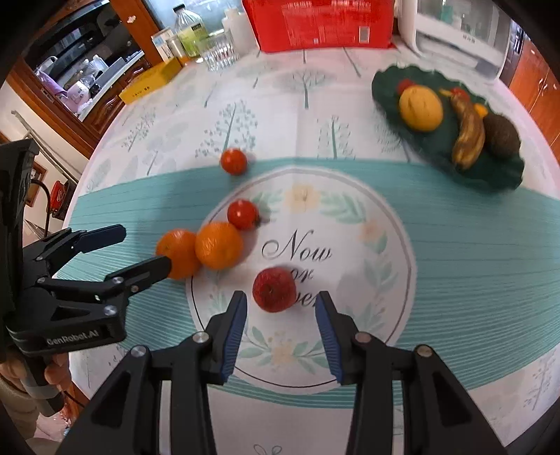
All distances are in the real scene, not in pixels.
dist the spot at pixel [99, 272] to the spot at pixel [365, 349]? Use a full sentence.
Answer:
Measured point to point, the spot at pixel [99, 272] and the spot at pixel [365, 349] are 13.0 inches apart.
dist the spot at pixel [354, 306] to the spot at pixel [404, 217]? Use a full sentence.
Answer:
Measured point to point, the spot at pixel [354, 306] and the spot at pixel [404, 217] are 3.5 inches apart.
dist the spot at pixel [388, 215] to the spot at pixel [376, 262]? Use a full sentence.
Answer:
Measured point to point, the spot at pixel [388, 215] and the spot at pixel [376, 262] are 1.8 inches apart.
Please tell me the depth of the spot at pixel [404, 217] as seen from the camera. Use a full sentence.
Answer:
In camera coordinates, the spot at pixel [404, 217] has a depth of 6.6 inches.
